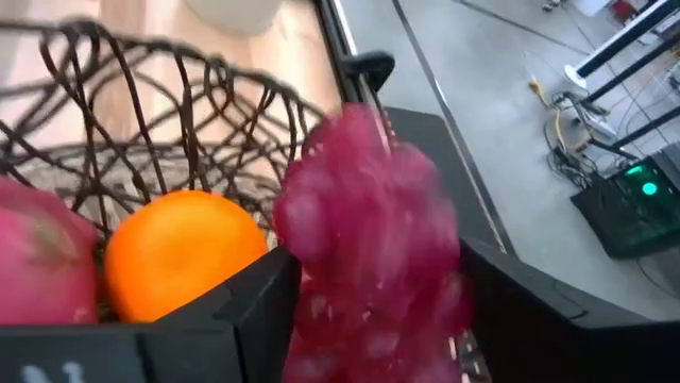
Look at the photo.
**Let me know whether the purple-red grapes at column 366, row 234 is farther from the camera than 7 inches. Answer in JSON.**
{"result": false}

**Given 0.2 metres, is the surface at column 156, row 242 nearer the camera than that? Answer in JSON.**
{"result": true}

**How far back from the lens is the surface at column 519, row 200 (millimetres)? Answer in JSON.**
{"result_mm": 2238}

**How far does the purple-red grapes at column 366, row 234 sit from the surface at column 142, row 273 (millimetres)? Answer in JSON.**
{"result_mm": 115}

